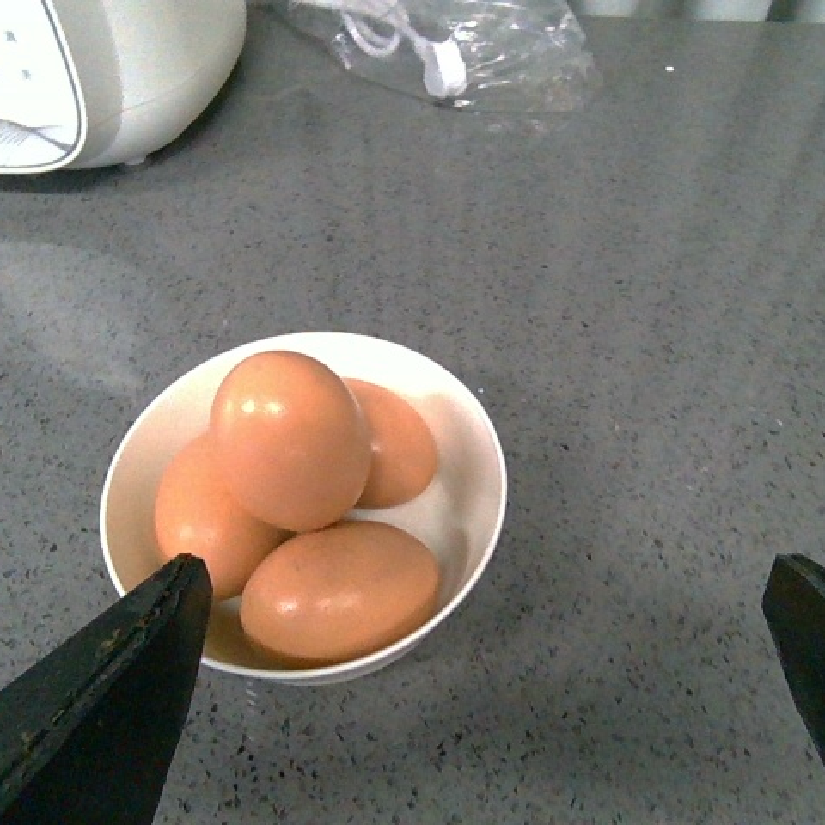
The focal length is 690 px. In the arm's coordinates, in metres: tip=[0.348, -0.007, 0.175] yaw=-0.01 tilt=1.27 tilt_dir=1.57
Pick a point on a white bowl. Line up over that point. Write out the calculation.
White bowl: pixel (490, 499)
Where the gripper would land: (454, 794)
Error right in the image: about 0.011 m
Error up in the image: about 0.068 m
Image right, in the arm's axes = (cos(yaw), sin(yaw)) = (cos(-0.01), sin(-0.01)) = (1.000, -0.010)
Image up, in the arm's axes = (-sin(yaw), cos(yaw)) = (0.010, 1.000)
Move = error right * image right + error up * image up = 0.011 * (1.000, -0.010) + 0.068 * (0.010, 1.000) = (0.012, 0.068) m
Target = tip + move = (0.348, -0.007) + (0.012, 0.068) = (0.360, 0.061) m
Distance to move = sqrt(0.012^2 + 0.068^2) = 0.069 m
Lined up before the move (within 0.02 m)? 0.069 >= 0.02, so no
